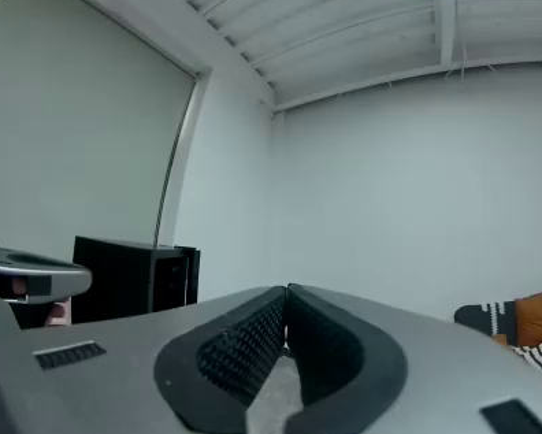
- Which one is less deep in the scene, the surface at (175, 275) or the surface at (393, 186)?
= surface at (175, 275)
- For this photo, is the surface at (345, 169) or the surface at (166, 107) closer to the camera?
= surface at (166, 107)
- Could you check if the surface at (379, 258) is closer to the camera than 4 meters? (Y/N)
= Y
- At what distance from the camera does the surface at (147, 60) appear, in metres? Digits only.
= 1.39
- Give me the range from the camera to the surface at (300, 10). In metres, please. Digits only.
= 1.29
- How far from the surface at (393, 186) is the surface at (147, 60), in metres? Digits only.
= 2.60
